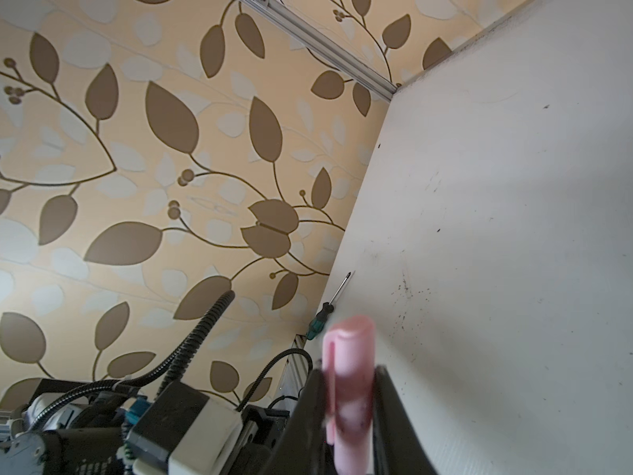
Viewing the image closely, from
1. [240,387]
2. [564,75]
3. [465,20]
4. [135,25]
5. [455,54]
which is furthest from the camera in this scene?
[240,387]

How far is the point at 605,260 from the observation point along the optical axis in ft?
0.622

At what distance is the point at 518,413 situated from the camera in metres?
0.220

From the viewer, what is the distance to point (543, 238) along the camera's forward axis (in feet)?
0.787

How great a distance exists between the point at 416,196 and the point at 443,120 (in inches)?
5.52

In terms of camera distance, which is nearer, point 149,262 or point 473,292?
point 473,292

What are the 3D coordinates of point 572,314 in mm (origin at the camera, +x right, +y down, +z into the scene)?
(218, 62, 201)

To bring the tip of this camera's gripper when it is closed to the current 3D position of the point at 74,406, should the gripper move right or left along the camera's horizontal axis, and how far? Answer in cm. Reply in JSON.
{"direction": "left", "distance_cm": 23.9}

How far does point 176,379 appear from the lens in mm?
168

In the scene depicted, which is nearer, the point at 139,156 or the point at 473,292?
the point at 473,292

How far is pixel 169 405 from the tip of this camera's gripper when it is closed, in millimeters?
116

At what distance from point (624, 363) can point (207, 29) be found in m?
0.873

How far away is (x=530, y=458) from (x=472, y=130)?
0.377 meters

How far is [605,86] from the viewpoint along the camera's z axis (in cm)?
22.5

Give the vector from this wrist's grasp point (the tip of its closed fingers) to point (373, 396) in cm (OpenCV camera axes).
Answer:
(0.7, -0.4, -1.5)

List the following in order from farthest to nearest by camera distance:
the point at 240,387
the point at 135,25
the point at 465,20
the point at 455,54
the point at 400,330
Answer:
the point at 240,387, the point at 135,25, the point at 455,54, the point at 465,20, the point at 400,330

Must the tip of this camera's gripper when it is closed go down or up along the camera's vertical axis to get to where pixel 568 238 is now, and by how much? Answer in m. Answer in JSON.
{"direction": "up", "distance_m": 0.047}

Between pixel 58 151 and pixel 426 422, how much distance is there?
0.827 m

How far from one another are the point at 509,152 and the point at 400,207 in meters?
0.217

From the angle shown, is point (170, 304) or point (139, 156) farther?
point (170, 304)

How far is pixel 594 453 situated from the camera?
0.169 metres

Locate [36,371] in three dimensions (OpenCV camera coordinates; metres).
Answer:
(-0.605, 0.272, 0.673)

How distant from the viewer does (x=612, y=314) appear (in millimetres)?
178

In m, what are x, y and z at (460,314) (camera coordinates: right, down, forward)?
(0.177, 0.088, 0.305)

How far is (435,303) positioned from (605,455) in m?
0.197

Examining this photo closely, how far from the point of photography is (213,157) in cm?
69.6

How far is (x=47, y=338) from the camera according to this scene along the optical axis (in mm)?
670
